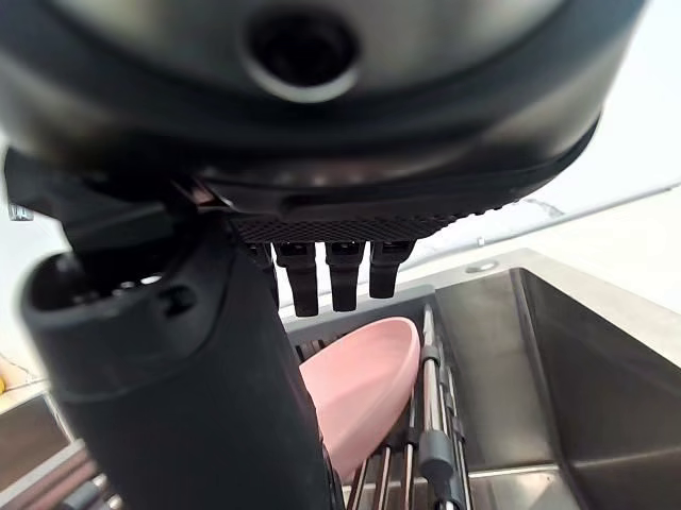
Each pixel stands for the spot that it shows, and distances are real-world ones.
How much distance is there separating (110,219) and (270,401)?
0.136 feet

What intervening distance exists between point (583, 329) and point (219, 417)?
0.710 ft

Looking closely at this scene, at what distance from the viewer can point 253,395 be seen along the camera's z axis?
5.8cm

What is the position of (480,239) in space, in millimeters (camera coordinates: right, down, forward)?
(190, -36, 434)

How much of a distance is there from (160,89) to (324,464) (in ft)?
0.28

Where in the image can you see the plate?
(366, 384)

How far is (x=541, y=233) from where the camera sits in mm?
421

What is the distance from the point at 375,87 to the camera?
43mm

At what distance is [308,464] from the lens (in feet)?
0.23

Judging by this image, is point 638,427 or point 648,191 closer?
point 638,427

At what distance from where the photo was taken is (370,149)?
49mm

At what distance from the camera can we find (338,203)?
60 mm

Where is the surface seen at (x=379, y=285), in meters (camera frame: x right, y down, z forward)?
(0.023, 0.011, 0.184)

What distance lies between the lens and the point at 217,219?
0.197ft

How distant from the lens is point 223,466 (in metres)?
0.06

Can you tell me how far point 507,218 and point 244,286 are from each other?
46.5 centimetres

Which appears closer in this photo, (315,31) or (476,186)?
(315,31)

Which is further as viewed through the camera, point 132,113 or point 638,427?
point 638,427
